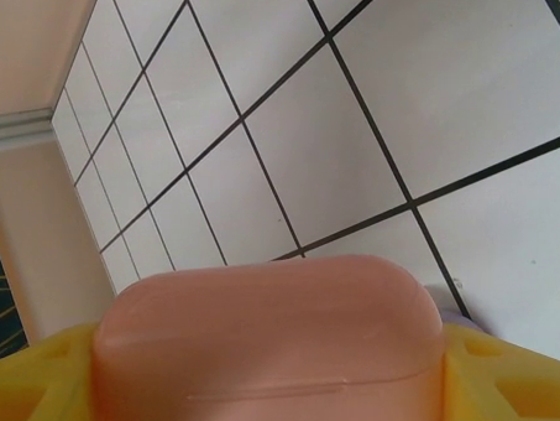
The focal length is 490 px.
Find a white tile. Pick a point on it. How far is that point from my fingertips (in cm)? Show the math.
Where the fingertips would meet: at (270, 355), depth ≈ 9.3 cm
White tile: at (470, 76), depth ≈ 21.1 cm
Forward = object depth - fingertip depth = 21.1 - 9.3 = 11.8 cm
Right of the fingertips ≈ 9.0 cm
Down from the fingertips ≈ -7.7 cm
Total distance = √(forward² + right² + down²) = √(11.8² + 9.0² + (-7.7)²) = 16.7 cm
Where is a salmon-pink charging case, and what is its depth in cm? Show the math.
Location: (291, 362)
Edge pixels: (94, 361), (440, 361)
Span in the image = 440 - 94 = 346 px
Real span ≈ 5.5 cm
Distance = focal length · real span / span in the image = 490 · 5.5 / 346 = 7.8 cm
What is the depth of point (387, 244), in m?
0.270
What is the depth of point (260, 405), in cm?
7.5
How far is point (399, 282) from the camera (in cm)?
7.9
